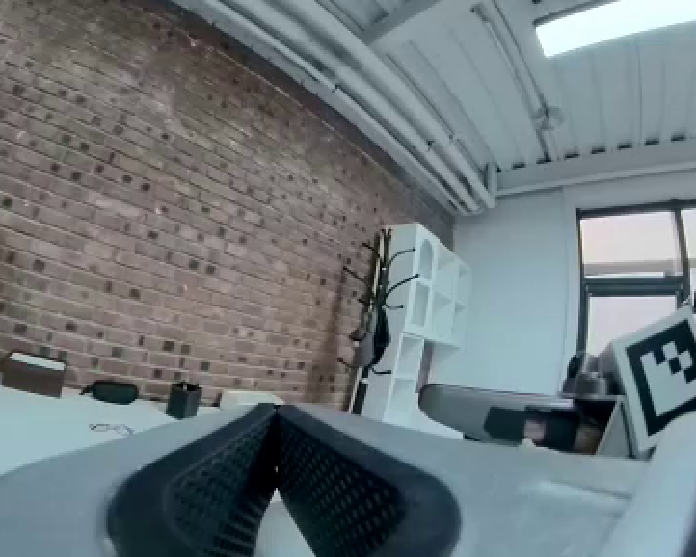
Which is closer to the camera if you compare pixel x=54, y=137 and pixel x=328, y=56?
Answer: pixel x=54, y=137
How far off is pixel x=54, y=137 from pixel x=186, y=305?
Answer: roughly 84cm
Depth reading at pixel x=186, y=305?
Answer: roughly 106cm
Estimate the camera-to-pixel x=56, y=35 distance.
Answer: roughly 55cm
